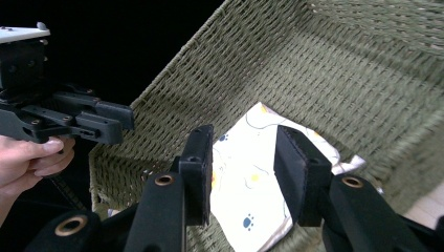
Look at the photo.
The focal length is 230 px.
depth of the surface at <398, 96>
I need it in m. 0.224
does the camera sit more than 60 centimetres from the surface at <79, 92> no
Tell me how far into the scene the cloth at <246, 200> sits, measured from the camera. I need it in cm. 26.0
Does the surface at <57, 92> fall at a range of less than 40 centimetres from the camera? yes
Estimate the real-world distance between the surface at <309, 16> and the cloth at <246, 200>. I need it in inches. 10.9
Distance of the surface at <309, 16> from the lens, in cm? 33.6
